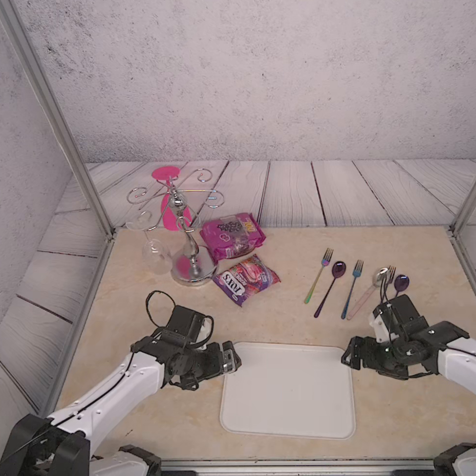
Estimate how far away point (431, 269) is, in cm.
112.8
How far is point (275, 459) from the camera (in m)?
0.812
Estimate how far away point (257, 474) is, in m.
0.777
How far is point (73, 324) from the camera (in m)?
1.063
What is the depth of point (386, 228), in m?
1.248
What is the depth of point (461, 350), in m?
0.554
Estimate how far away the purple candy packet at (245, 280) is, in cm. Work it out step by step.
Opposite edges: (224, 292), (266, 267)
Real size ≈ 14.3 cm
Size in the image = √((266 - 224)² + (292 - 267)²) = 49 px
Focal length ≈ 370 px
Distance from the camera = focal length × real size / size in the image = 370 × 14.3 / 49 = 108.0 cm
